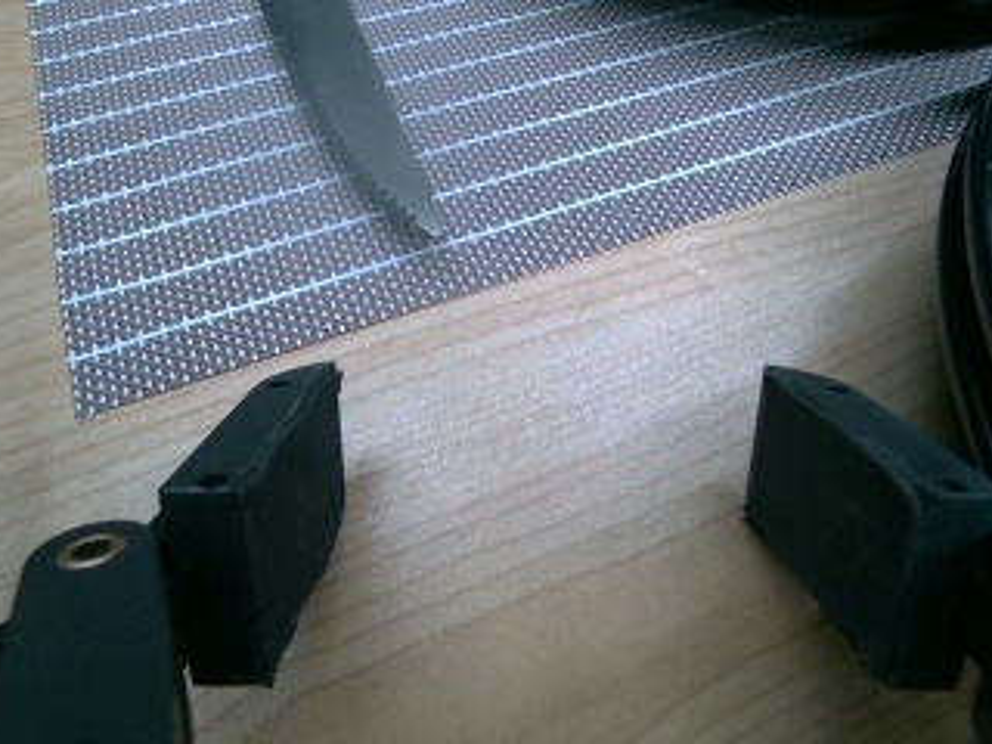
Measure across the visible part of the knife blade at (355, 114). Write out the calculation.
True size ≈ 1.5 cm
Edges: (329, 128), (390, 97)
Size in the image = √((390 − 329)² + (128 − 97)²) = 68 px
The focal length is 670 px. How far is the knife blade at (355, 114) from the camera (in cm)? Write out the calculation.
Depth = focal length × true size / size in the image = 670 × 1.5 / 68 = 14.8 cm
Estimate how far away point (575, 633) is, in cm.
9.5
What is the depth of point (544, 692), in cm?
9.1
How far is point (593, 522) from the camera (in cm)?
10.3
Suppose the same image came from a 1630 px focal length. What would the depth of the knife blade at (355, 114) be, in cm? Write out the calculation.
Depth = focal length × true size / size in the image = 1630 × 1.5 / 68 = 36.0 cm
